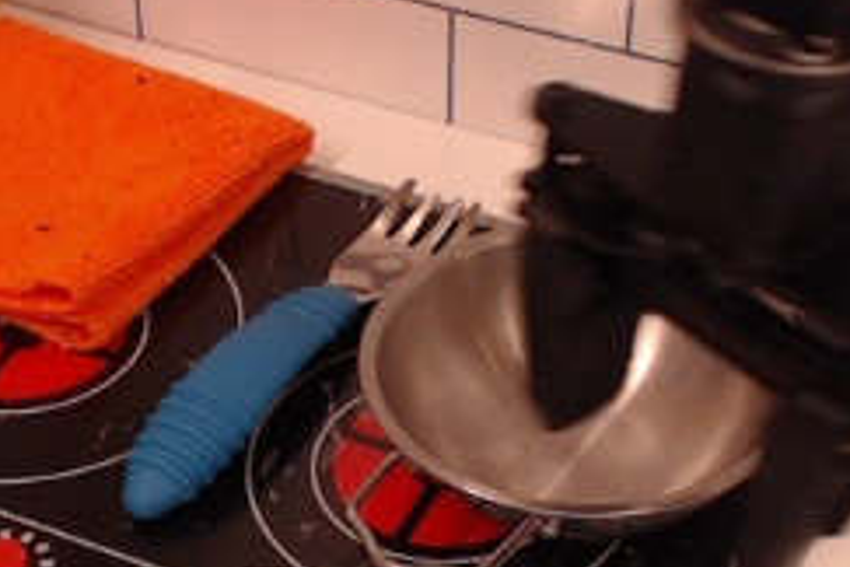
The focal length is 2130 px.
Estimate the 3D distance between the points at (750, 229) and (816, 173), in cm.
1.5
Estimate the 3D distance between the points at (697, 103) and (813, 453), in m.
0.067
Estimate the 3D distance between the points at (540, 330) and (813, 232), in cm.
6.7
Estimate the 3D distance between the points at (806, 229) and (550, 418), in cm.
8.1
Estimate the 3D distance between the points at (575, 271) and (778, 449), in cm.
5.6
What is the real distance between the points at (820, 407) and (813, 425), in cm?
0.4
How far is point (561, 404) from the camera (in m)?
0.448
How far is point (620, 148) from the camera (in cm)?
41.0
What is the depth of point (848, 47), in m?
0.356
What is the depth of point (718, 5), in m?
0.362
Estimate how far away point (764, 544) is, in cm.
41.3
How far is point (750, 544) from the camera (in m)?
0.417
